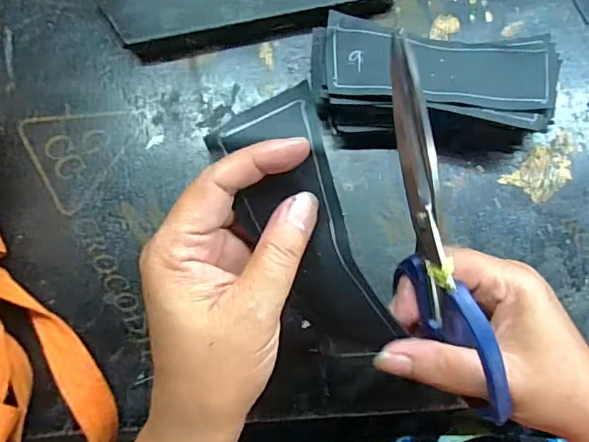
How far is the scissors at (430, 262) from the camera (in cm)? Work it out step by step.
Edges: (392, 34), (506, 422)
Physical size across the view ~ 19.1 cm
Size in pixels = sqrt((506 - 392)**2 + (422 - 34)**2) = 404 px
Focal length ~ 500 px
Distance from the camera = focal length * physical size / size in pixels = 500 * 19.1 / 404 = 23.6 cm
